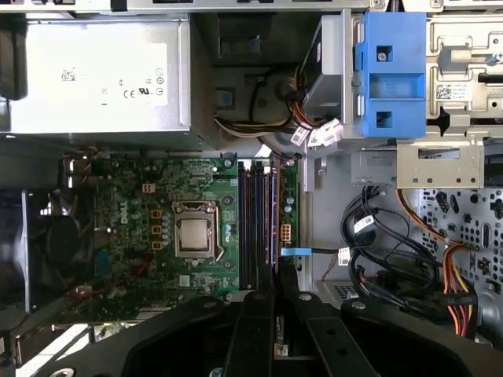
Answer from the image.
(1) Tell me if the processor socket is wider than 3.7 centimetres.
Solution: yes
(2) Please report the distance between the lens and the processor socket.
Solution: 36.0 centimetres
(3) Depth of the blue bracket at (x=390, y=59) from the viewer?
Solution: 20.4 centimetres
